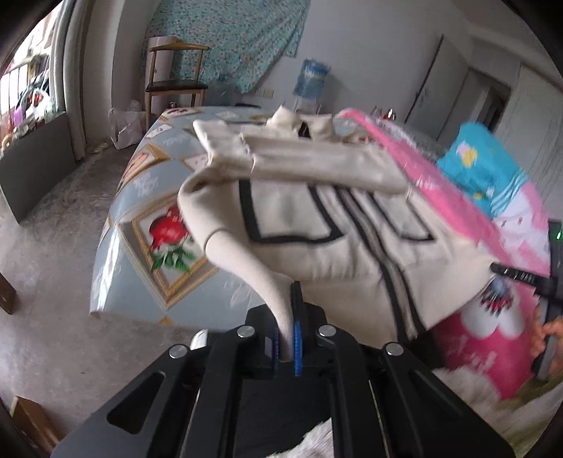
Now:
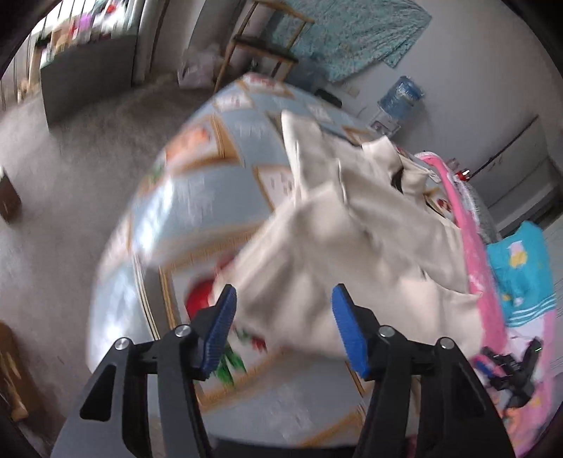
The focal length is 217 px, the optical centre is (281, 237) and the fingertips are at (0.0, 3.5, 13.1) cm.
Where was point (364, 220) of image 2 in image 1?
[274, 161]
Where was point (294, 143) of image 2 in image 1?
[203, 133]
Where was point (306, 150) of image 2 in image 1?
[212, 135]
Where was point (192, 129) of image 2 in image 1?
[135, 158]
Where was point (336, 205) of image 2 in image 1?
[242, 157]
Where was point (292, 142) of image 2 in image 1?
[202, 133]
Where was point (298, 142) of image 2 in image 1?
[206, 132]
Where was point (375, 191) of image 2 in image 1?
[281, 143]
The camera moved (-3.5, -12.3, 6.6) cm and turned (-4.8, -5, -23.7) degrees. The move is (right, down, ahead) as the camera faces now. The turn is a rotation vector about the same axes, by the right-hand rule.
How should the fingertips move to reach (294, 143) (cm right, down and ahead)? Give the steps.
In image 1: (203, 133)
Lens distortion: too large to triangulate
Estimated depth ≈ 26.7 cm
Right of the camera ≈ 1.7 cm
Down from the camera ≈ -12.4 cm
From the fingertips = (right, down, depth) - fingertips = (1.7, -12.4, 26.7) - (0.0, 3.5, 13.1) = (1.7, -15.9, 13.6) cm
Between the fingers? no
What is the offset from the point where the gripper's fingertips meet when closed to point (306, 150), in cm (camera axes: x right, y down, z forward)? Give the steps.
In image 1: (212, 135)
Lens distortion: too large to triangulate
Estimated depth ≈ 26.1 cm
Right of the camera ≈ 3.2 cm
Down from the camera ≈ -11.1 cm
From the fingertips = (right, down, depth) - fingertips = (3.2, -11.1, 26.1) - (0.0, 3.5, 13.1) = (3.2, -14.6, 13.0) cm
Between the fingers? no
